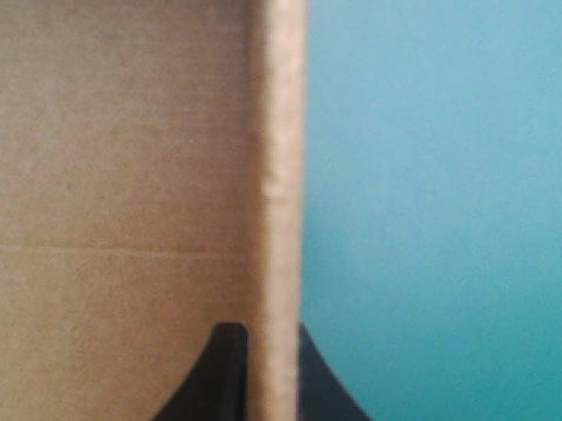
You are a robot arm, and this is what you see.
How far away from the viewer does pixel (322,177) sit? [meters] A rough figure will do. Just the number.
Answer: 0.22
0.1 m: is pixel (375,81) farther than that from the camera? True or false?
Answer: True
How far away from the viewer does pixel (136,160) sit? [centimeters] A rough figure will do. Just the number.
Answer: 15
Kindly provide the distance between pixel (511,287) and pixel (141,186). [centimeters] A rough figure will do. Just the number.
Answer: 15
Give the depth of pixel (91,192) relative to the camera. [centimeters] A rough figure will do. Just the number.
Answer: 15
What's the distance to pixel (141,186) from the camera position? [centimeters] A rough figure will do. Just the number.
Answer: 15
